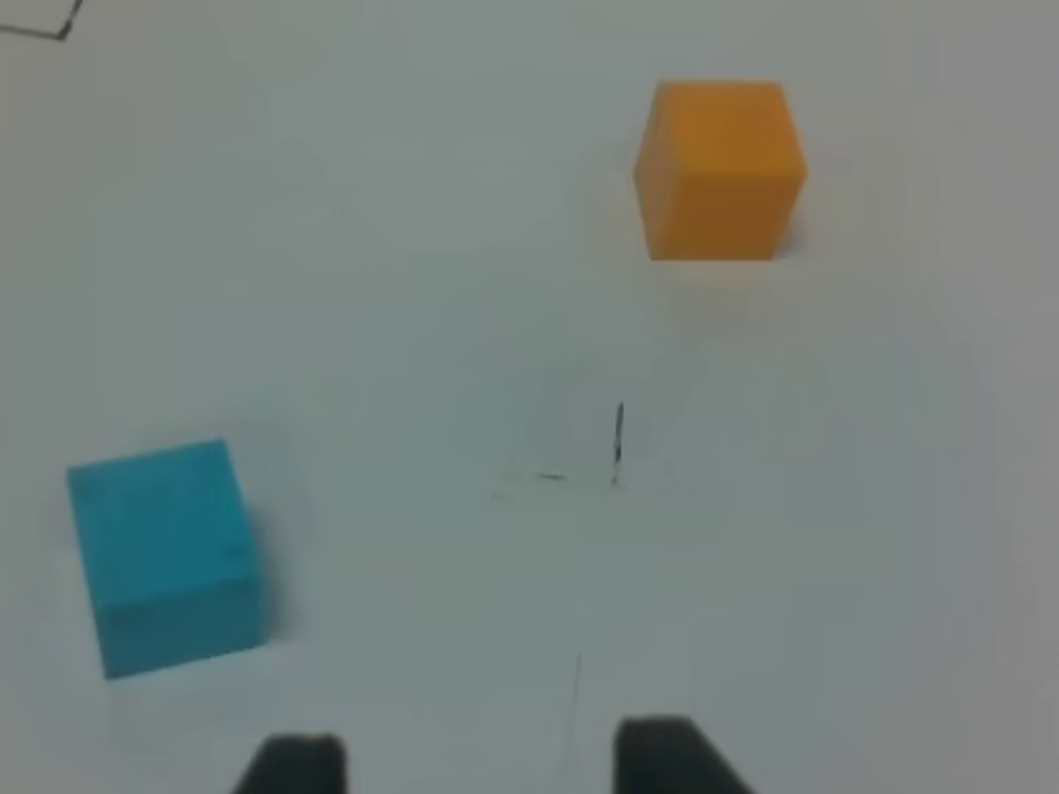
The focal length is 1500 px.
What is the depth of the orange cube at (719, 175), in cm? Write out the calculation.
Real span ~ 5.5 cm
Endpoints: (719, 81), (719, 259)
Span in the image = 259 - 81 = 178 px
Distance = focal length * real span / span in the image = 1500 * 5.5 / 178 = 46.3 cm
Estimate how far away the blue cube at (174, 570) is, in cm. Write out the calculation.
Real span ~ 5.3 cm
Endpoints: (151, 453), (193, 660)
Span in the image = sqrt((193 - 151)**2 + (660 - 453)**2) = 211 px
Distance = focal length * real span / span in the image = 1500 * 5.3 / 211 = 37.7 cm
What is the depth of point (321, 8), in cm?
55.1
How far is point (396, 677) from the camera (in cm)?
38.8
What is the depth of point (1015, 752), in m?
0.39
